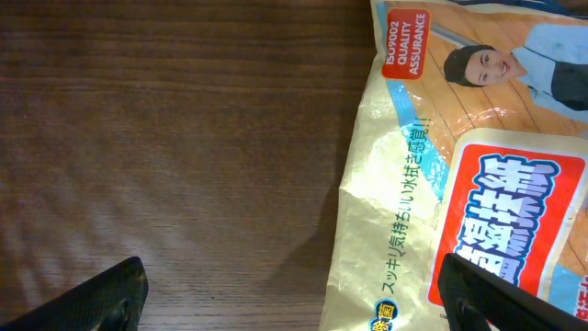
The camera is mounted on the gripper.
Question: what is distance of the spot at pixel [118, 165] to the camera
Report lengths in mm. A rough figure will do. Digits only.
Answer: 174

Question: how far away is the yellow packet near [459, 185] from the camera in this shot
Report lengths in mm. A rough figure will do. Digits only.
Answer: 137

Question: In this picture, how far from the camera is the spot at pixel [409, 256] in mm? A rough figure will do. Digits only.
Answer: 149

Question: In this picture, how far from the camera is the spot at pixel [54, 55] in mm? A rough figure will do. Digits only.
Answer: 157

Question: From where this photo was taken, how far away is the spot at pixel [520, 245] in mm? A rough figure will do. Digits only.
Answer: 139

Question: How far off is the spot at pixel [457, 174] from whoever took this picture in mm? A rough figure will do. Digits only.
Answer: 135

